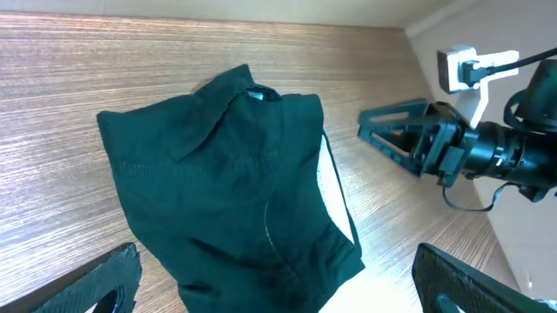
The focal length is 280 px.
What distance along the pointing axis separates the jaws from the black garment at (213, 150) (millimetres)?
That'd be 251 millimetres.
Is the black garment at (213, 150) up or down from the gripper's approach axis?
Move down.
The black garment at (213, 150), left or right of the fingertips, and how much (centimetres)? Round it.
8 centimetres left, roughly.
